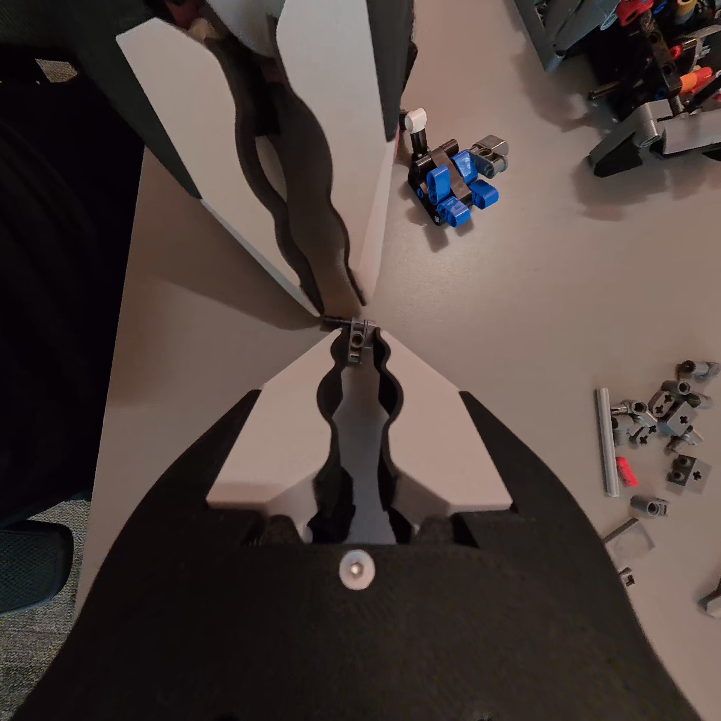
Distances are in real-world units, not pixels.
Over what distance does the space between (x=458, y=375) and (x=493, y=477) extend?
0.311ft

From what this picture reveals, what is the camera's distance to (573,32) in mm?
150

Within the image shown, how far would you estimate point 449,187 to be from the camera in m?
0.146

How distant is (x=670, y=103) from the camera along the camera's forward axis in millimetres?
140

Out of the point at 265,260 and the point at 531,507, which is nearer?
the point at 531,507

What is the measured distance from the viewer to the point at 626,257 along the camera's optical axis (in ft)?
0.548

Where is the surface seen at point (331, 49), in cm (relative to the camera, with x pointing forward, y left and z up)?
(8.1, 0.8, 8.4)

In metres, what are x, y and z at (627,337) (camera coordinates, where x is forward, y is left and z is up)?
(0.165, -0.145, 0.013)

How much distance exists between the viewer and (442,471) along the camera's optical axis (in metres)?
0.070

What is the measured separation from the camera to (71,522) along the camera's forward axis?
2.697 ft

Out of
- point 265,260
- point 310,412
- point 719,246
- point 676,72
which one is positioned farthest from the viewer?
point 719,246

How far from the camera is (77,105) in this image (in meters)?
0.233

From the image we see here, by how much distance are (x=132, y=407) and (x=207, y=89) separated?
5.35 inches

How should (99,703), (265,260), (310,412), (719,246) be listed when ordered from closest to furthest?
(99,703) < (310,412) < (265,260) < (719,246)

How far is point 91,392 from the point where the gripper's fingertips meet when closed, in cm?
19.0

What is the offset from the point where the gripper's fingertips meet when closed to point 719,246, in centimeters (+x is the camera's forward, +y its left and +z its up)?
(1.7, -20.1, 4.9)

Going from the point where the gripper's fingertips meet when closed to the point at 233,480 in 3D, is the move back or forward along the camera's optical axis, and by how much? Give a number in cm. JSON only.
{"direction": "back", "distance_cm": 8.5}

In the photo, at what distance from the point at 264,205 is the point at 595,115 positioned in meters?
0.195

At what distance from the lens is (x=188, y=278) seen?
153 millimetres

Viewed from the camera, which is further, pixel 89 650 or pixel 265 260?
pixel 265 260

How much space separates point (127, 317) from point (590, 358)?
0.241m

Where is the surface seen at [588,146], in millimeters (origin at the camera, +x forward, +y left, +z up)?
(169, -127, 119)

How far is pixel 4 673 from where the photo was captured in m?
0.804

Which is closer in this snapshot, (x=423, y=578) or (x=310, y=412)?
(x=423, y=578)

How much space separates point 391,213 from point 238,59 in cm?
8.7

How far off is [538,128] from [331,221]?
0.416 feet

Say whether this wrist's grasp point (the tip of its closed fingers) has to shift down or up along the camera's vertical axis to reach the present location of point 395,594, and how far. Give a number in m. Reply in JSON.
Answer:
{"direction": "down", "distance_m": 0.051}
